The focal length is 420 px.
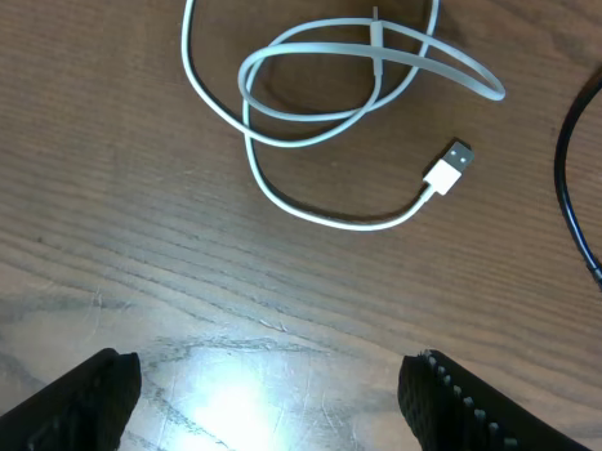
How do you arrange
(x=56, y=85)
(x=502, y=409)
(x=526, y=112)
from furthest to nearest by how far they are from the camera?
(x=526, y=112), (x=56, y=85), (x=502, y=409)

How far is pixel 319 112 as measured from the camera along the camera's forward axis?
215 millimetres

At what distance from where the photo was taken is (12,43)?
0.649 feet

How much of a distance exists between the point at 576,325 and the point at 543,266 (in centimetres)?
4.0

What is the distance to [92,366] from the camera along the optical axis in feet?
0.261

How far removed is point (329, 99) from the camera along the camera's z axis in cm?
21.5

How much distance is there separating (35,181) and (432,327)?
8.81 inches

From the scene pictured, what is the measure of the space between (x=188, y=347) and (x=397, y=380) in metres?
0.116

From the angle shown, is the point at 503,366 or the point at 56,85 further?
the point at 503,366

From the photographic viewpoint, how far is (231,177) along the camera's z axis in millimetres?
215

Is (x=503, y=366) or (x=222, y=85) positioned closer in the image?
(x=222, y=85)

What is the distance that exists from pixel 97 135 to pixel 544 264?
0.809 feet

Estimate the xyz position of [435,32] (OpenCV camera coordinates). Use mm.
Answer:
(68, -98, 218)

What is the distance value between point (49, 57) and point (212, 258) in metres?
0.130

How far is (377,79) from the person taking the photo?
0.213 m

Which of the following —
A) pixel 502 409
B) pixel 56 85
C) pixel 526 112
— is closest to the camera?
pixel 502 409

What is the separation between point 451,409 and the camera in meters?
0.080

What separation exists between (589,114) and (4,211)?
31.0cm

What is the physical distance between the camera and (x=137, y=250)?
21.4 cm

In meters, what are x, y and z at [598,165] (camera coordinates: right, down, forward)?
(0.158, -0.032, 0.233)

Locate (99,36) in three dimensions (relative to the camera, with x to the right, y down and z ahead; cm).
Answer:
(-10.1, -9.4, 20.2)

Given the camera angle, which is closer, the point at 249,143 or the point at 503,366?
the point at 249,143

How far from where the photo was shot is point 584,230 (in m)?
0.235
